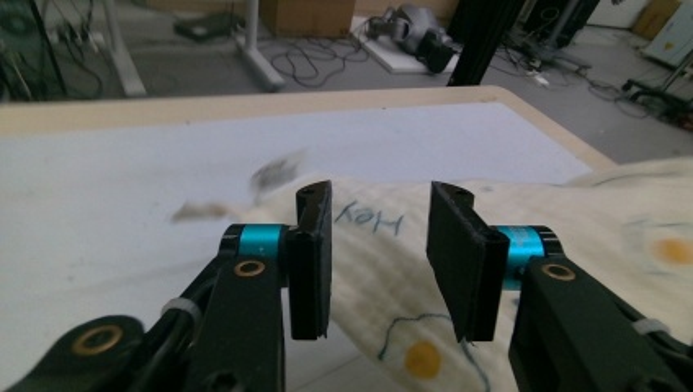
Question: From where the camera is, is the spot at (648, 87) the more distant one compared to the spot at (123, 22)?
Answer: yes

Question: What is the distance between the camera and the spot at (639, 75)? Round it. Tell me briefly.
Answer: About 3.1 metres.

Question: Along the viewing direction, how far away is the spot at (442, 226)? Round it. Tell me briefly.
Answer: Maybe 0.1 metres.

